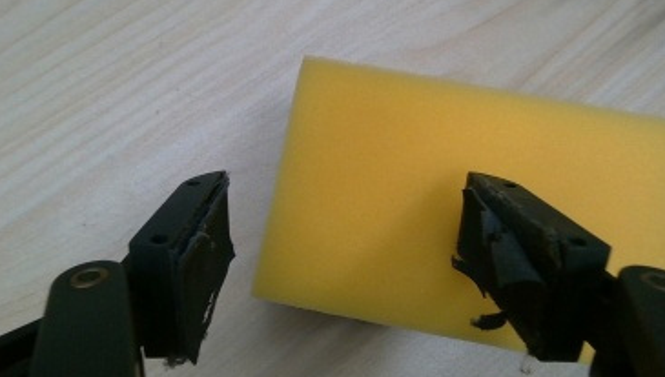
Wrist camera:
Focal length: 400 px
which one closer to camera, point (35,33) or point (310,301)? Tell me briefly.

Pretty sure it's point (310,301).

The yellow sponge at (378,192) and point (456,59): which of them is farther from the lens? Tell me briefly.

Point (456,59), it's more distant.

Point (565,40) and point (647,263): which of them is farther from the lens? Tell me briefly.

The farther one is point (565,40).

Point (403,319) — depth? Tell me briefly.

Somewhere near 104 mm.

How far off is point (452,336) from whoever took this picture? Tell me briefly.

105 mm or so.

